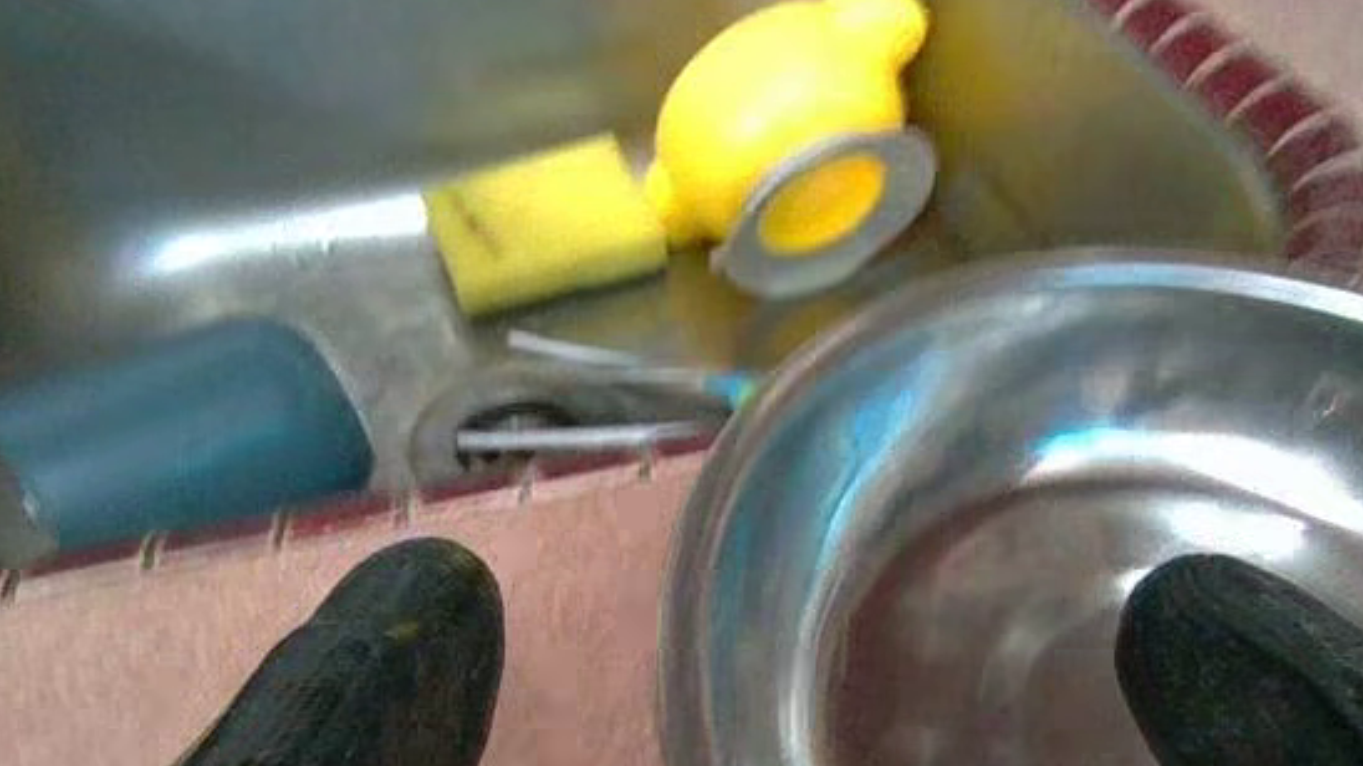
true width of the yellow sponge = 8.6 cm
